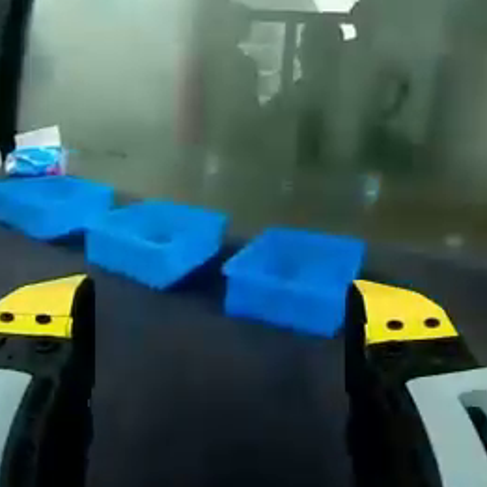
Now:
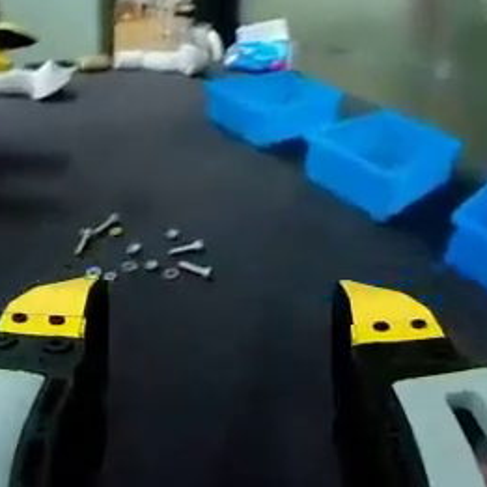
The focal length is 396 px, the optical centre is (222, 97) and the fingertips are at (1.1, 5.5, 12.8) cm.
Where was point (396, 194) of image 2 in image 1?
[173, 265]
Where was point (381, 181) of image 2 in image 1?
[158, 255]
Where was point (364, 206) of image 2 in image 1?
[144, 279]
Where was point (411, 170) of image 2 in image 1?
[184, 243]
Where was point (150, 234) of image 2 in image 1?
out of view
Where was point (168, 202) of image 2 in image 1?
out of view
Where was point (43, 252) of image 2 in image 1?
out of view
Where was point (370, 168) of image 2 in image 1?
[146, 244]
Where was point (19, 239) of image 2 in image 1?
out of view
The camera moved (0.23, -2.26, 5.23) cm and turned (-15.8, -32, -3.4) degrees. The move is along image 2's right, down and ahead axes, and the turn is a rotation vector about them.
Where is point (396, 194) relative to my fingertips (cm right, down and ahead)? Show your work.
Match in image 1: (173, 265)
Lens distortion: large, but it has little effect on this depth
Without the rotation = (173, 265) rotated by (15.8, 32, 3.4) degrees = (395, 157)
Shift in y = 157 - 194 = -37 px
Pixels from centre = 157 - 97 = 60 px
Depth = (focal length · move down - pixels from centre · move ahead) / shift = (396 · (-2.26) - 60 · 5.23) / (-37) = (-894.96 - 313.8) / (-37) = -1208.76 / (-37) = 32.7 cm
Right of the camera ≈ 15.8 cm
Down from the camera ≈ 8.8 cm
Offset = (right, down, depth) - fingertips = (15.8, 8.8, 32.7) - (1.1, 5.5, 12.8) = (14.7, 3.3, 19.9) cm
Between the fingers? no
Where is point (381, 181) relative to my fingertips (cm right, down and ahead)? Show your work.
Match in image 1: (158, 255)
Lens distortion: too large to triangulate
Estimated depth ≈ 32.9 cm
Right of the camera ≈ 14.2 cm
Down from the camera ≈ 7.6 cm
Offset = (right, down, depth) - fingertips = (14.2, 7.6, 32.9) - (1.1, 5.5, 12.8) = (13.1, 2.1, 20.1) cm
Between the fingers? no
